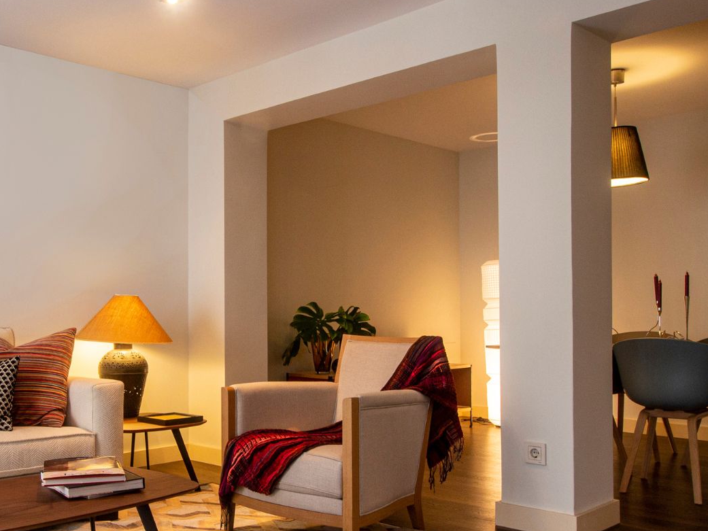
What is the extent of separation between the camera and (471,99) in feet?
19.7

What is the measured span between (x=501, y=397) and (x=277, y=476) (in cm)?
112

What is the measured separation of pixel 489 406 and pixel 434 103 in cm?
263

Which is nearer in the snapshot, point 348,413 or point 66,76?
point 348,413

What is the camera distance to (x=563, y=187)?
353 cm

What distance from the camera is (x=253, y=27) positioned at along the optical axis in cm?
420

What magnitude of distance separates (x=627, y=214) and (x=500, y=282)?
145 inches

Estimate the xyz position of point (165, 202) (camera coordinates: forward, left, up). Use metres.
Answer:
(5.11, 1.23, 0.41)

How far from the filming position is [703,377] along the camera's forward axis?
14.0ft

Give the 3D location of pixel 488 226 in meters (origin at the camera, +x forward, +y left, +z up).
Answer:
(7.88, -1.25, 0.36)

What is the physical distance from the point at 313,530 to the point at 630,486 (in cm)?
202

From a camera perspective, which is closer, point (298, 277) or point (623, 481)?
point (623, 481)

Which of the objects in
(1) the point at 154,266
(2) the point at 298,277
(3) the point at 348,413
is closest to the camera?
(3) the point at 348,413

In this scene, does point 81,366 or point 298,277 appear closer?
point 81,366

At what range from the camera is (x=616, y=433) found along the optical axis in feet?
17.8

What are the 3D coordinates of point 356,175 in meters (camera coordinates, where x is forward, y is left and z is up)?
(6.75, -0.01, 0.75)

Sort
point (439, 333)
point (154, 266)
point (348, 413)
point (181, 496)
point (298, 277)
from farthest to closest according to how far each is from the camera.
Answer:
point (439, 333), point (298, 277), point (154, 266), point (181, 496), point (348, 413)

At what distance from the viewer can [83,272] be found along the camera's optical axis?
4605mm

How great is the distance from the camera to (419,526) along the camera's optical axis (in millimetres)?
3444

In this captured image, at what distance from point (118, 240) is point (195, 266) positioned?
1.93ft

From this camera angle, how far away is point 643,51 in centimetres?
503

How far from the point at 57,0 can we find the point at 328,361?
318 centimetres

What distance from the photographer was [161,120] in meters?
5.11
